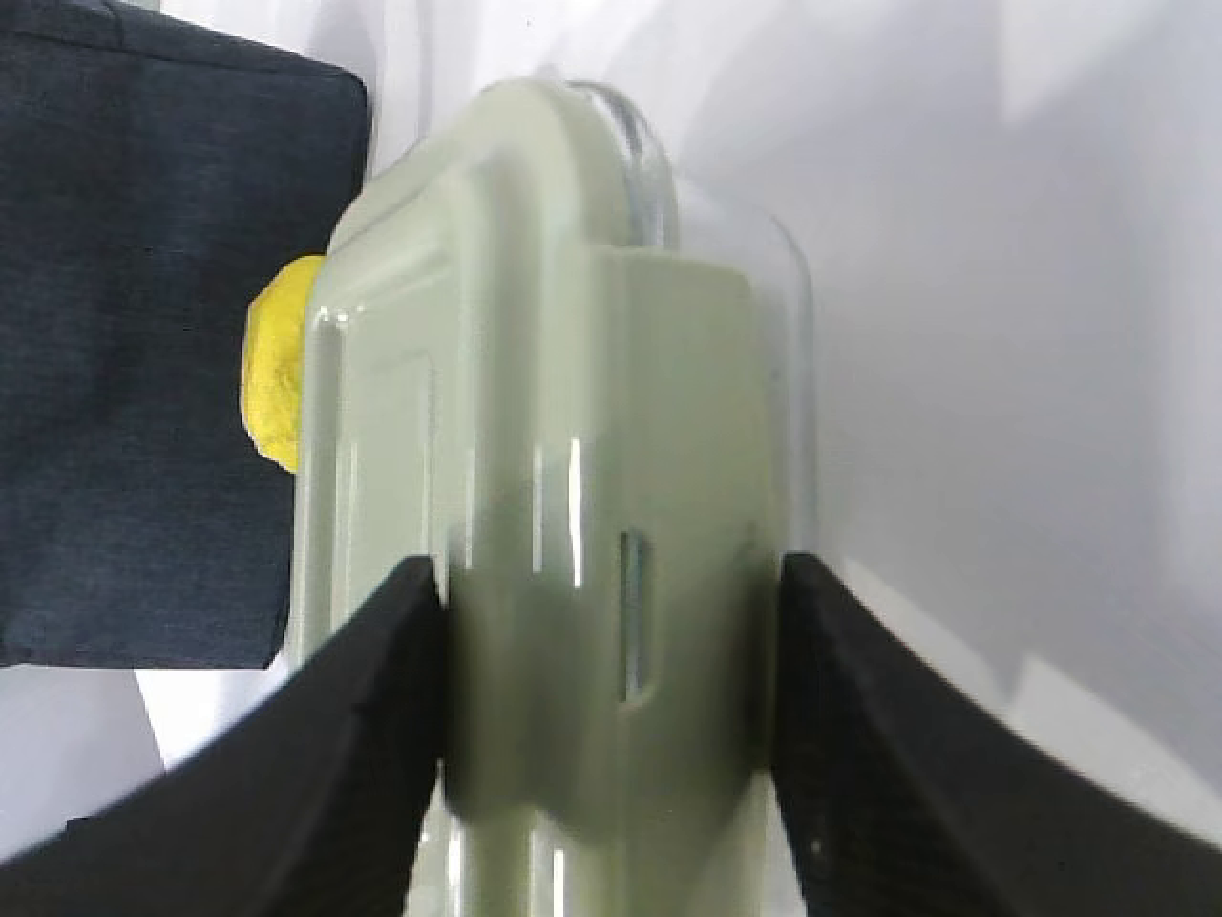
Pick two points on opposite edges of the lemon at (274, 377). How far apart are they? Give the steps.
True span ≈ 5.9 cm
Edges: (265, 456), (288, 264)
Span in the image = √((288 − 265)² + (456 − 264)²) = 193 px
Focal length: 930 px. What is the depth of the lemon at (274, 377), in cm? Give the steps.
Distance from the camera = focal length × true span / span in the image = 930 × 5.9 / 193 = 28.4 cm
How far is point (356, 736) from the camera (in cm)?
8.3
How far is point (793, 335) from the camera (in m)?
0.165
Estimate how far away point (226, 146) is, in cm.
31.4
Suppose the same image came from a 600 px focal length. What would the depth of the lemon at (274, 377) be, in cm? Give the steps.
Distance from the camera = focal length × true span / span in the image = 600 × 5.9 / 193 = 18.3 cm
